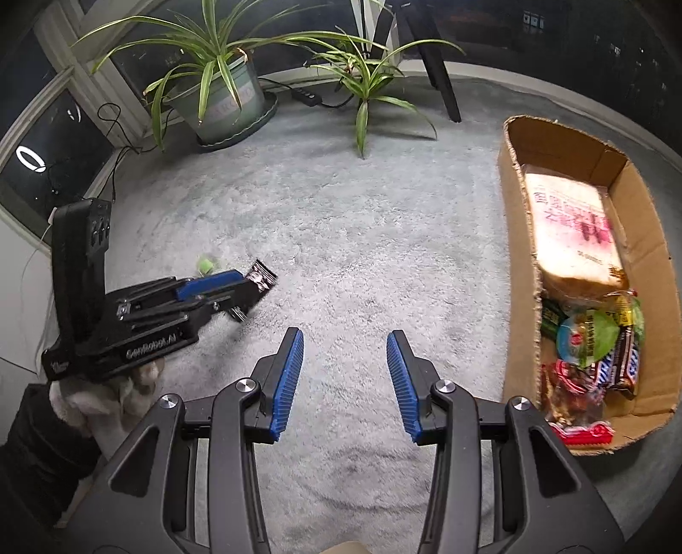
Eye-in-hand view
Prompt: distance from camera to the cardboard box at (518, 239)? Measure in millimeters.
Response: I'd say 152 millimeters.

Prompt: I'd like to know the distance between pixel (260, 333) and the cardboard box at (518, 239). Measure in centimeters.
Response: Looks like 20.7 centimeters.

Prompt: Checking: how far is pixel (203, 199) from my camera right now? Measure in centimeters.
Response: It's 29.3 centimeters away.

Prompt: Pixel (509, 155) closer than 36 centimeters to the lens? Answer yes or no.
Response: yes

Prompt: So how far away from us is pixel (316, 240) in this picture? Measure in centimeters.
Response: It's about 22.7 centimeters away.

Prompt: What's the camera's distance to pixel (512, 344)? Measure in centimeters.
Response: 14.3 centimeters or so.

